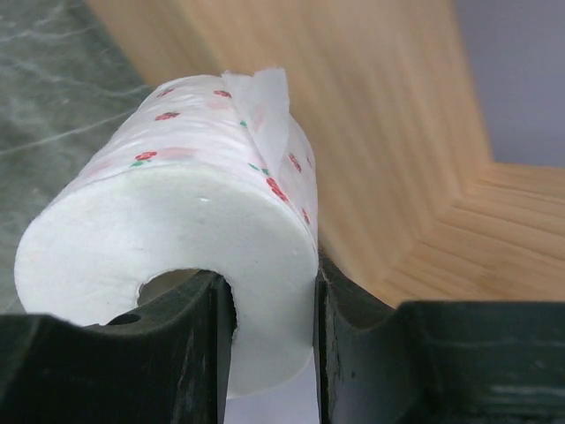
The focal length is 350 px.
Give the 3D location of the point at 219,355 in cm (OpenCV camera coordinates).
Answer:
(-2.1, 4.5, 10.6)

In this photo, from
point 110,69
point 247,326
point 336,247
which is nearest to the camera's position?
point 247,326

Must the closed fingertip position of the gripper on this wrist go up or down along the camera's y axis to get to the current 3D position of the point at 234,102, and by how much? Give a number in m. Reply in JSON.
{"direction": "up", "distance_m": 0.065}

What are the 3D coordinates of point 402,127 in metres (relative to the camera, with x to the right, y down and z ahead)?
(0.092, -0.067, 0.282)

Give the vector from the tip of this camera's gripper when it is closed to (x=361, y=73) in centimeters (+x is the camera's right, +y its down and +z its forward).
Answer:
(5.6, -11.5, 10.2)

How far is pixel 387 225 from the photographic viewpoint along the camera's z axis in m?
0.30

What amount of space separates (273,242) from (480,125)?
30.9 cm

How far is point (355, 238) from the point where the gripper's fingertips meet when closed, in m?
0.15

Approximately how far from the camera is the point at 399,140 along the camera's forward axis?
0.28m

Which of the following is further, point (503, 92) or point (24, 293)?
point (503, 92)

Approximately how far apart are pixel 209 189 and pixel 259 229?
0.063 feet

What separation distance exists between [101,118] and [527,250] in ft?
1.51

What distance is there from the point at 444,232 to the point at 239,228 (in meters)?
0.26

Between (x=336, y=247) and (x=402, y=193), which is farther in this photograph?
(x=402, y=193)

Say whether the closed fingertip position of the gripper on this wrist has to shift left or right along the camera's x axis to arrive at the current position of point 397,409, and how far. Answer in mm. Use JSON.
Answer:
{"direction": "right", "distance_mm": 16}

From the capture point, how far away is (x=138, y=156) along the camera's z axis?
102 mm

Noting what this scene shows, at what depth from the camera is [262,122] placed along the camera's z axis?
5.62 inches

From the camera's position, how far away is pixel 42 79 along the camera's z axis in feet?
1.25

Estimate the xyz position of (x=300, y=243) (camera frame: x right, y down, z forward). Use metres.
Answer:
(0.004, 0.011, 0.109)

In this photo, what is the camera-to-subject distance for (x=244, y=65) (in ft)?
0.69

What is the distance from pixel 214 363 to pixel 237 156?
2.49 inches

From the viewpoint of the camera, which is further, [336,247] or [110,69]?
[110,69]

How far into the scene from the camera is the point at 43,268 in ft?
0.34

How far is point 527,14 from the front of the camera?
0.36 meters

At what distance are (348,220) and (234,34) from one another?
0.507ft

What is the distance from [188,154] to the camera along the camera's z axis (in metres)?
0.10

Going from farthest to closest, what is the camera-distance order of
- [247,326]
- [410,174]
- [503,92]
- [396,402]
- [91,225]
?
[503,92], [410,174], [247,326], [91,225], [396,402]
